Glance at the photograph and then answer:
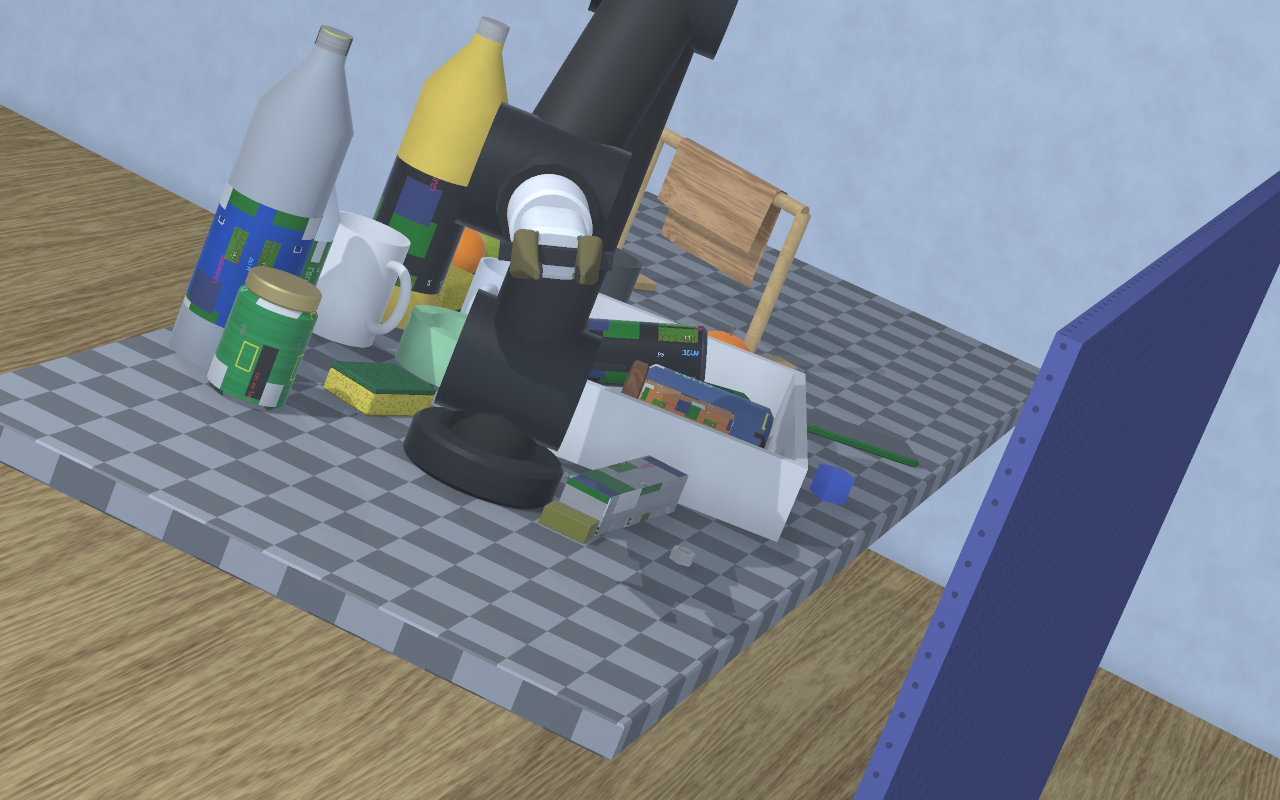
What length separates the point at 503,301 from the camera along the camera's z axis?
293.6 cm

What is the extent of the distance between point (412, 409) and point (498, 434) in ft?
0.54

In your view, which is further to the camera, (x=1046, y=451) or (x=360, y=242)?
(x=360, y=242)

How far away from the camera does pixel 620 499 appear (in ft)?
9.74

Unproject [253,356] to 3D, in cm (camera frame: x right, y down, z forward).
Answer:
(-32.8, -3.7, 290.7)

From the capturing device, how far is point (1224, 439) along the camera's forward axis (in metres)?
5.72

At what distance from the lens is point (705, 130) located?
605.1 cm

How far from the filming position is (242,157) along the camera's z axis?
2959mm

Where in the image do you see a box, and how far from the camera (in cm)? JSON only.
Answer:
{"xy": [625, 492], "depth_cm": 297.8}

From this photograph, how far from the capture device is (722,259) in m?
3.82

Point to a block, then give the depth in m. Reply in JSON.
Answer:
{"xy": [569, 521], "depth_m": 2.922}

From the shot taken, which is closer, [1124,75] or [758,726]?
[758,726]

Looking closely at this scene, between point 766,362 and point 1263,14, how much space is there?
7.874 feet

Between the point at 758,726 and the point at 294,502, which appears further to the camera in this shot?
the point at 758,726

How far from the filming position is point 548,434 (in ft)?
9.64

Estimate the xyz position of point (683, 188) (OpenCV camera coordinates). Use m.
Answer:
(0.049, -0.236, 3.825)

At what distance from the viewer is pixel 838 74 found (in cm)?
594.4

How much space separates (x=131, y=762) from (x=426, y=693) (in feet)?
2.13

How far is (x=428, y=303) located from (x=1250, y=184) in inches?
102.86
